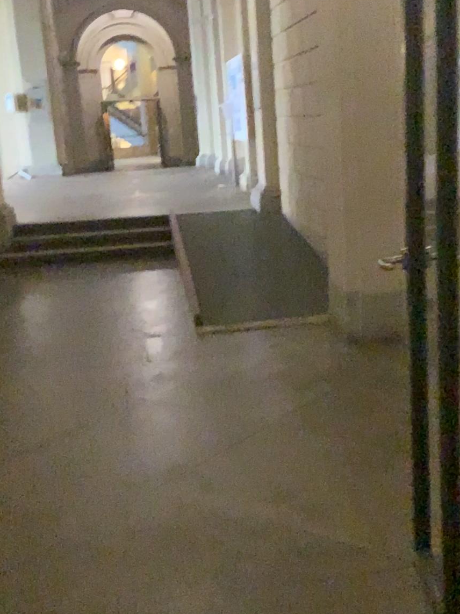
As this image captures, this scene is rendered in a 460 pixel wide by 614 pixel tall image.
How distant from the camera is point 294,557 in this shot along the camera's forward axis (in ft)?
9.53

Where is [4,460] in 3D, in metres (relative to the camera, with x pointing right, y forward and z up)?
(-1.02, 3.92, -0.69)

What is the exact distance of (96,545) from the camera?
3085mm

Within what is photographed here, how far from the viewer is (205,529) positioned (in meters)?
3.16

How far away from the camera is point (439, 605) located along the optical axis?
2.51 meters

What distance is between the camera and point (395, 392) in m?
4.51

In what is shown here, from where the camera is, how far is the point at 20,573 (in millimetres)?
2926

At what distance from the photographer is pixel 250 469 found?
12.1ft

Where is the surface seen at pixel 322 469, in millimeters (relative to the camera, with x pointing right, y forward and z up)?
(394, 3629, -687)

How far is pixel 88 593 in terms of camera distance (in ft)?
9.08

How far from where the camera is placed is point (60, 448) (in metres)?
4.03

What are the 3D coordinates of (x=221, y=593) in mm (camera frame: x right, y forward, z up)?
(-25, 2712, -905)
